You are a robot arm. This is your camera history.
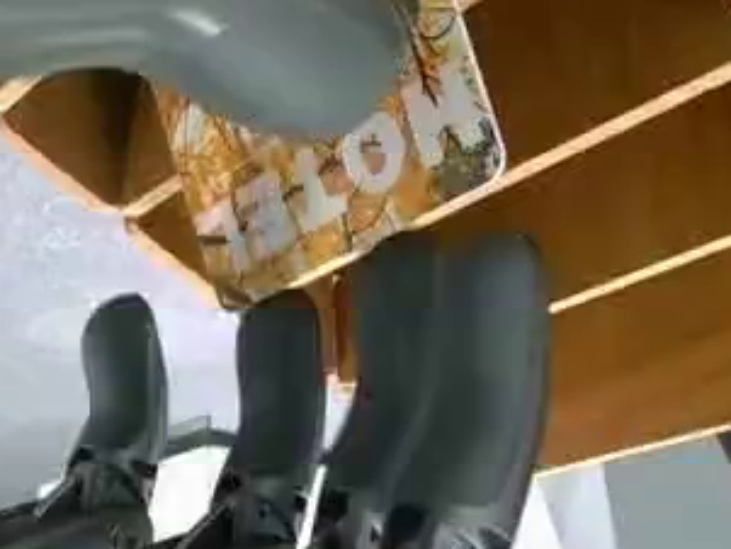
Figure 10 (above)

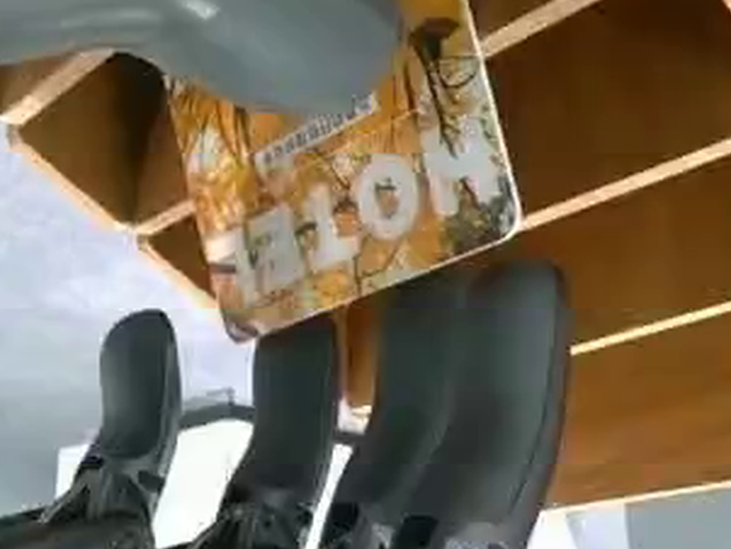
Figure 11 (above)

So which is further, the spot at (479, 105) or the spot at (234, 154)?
the spot at (234, 154)
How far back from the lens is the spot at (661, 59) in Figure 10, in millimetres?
128 mm
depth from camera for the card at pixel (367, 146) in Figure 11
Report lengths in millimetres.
129 mm
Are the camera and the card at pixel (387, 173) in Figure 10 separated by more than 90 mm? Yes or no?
yes
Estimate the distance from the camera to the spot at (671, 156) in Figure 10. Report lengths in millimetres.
153 mm
